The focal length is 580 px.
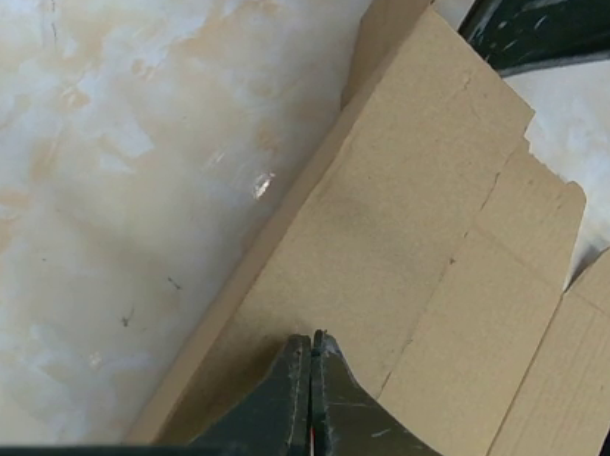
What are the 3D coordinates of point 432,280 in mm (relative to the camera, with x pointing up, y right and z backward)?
(-15, 37, -167)

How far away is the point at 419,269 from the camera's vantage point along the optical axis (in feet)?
0.544

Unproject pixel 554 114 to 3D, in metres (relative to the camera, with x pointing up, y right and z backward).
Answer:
(0.058, 0.128, -0.299)

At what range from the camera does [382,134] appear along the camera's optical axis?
0.538 ft

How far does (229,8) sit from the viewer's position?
256 mm

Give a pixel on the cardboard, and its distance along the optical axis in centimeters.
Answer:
[448,216], 17.2 centimeters

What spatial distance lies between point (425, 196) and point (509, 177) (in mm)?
125

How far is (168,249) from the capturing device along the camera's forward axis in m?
0.230

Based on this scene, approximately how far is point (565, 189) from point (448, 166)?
140 millimetres

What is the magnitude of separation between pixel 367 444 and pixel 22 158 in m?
0.192

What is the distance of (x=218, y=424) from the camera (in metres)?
0.087

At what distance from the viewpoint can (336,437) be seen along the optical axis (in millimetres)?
80

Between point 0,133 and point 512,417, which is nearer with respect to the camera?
point 0,133

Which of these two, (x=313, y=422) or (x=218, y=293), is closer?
(x=313, y=422)

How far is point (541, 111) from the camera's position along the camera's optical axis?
0.296 metres

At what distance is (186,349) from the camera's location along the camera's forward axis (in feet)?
0.685

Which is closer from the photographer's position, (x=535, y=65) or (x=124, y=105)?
(x=535, y=65)
